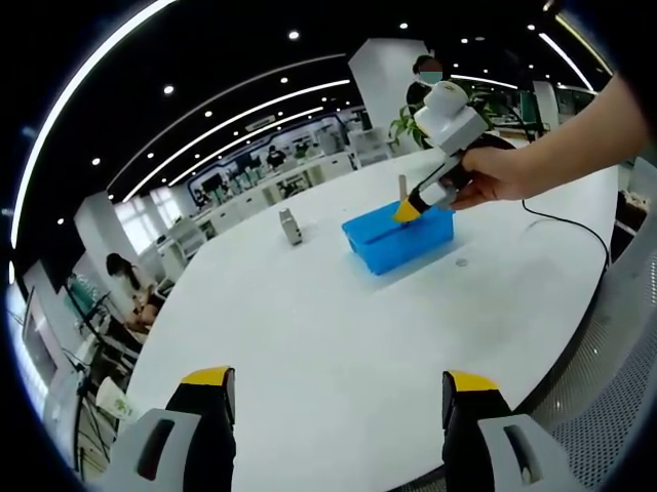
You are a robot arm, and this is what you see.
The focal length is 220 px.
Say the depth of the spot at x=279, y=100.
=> 3525 millimetres
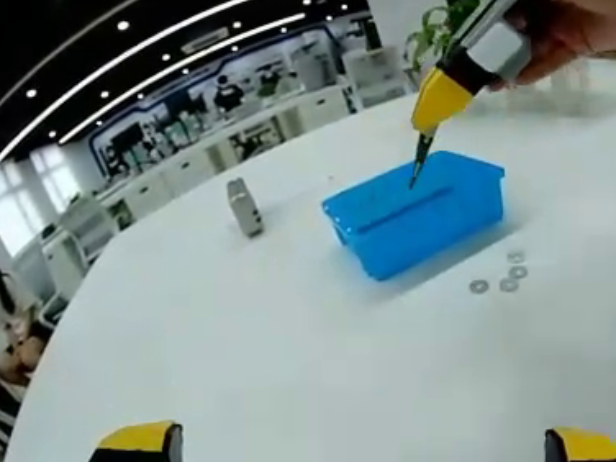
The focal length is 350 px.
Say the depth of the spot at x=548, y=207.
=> 301 millimetres
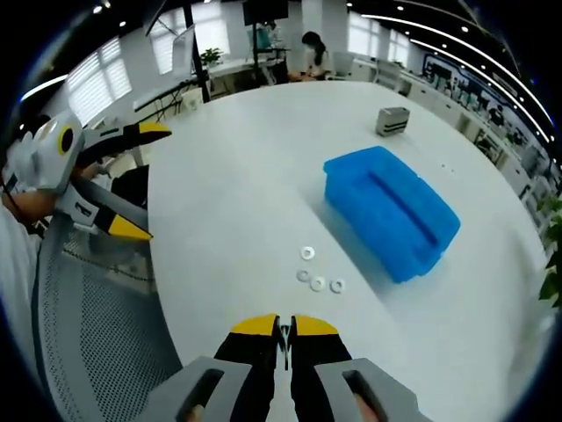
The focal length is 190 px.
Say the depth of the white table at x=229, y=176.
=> 282 millimetres
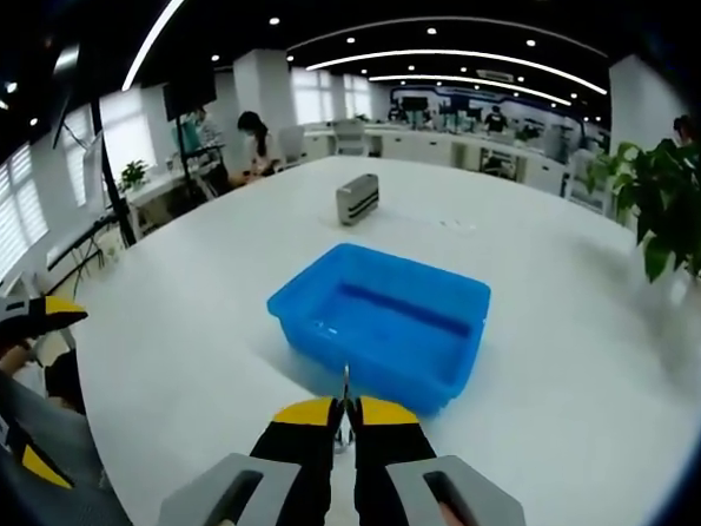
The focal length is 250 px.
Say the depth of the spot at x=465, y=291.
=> 217 millimetres
